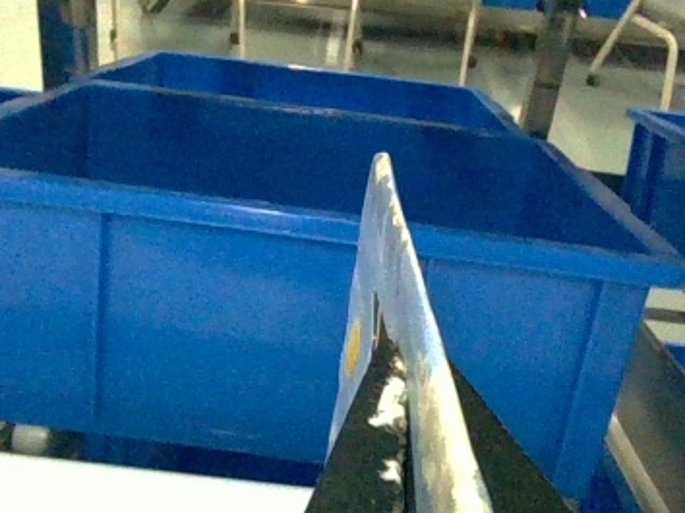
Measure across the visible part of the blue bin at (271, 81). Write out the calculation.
True size ≈ 47.6 cm
Opposite edges: (120, 62), (506, 112)
Size in pixels = √((506 - 120)² + (112 - 62)²) = 389 px
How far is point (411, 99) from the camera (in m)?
1.063
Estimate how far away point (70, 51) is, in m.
1.089
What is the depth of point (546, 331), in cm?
46.2
